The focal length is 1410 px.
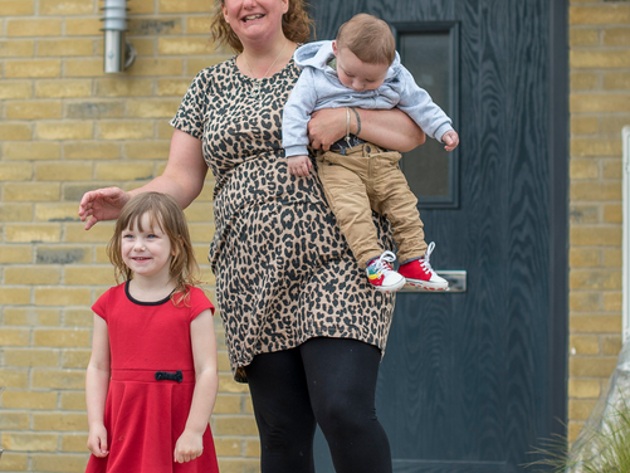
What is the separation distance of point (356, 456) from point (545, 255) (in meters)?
2.59

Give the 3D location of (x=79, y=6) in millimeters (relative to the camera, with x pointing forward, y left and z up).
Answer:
(6088, 1030, 1008)

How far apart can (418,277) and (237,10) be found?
33.2 inches

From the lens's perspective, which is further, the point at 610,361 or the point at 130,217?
the point at 610,361

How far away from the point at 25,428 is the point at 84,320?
1.77 ft

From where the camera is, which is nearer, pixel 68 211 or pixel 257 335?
pixel 257 335

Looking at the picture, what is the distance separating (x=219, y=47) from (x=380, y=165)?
2444mm

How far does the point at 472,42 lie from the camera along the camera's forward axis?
6005mm

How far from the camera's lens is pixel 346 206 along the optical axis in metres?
3.56

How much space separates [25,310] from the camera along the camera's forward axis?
6065 millimetres

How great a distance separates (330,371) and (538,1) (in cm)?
293

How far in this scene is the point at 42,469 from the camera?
6029mm

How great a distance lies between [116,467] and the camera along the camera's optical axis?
3.58 meters

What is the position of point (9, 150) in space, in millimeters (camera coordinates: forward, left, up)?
(6096, 1344, 379)

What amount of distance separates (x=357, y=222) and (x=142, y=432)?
769mm

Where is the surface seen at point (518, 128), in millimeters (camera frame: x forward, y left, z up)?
(5970, -846, 451)

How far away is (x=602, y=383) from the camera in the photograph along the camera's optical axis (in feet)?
19.0

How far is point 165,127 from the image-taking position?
5.99 metres

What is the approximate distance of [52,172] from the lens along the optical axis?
6074 mm

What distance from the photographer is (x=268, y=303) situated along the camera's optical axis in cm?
358

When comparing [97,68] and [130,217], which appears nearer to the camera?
[130,217]
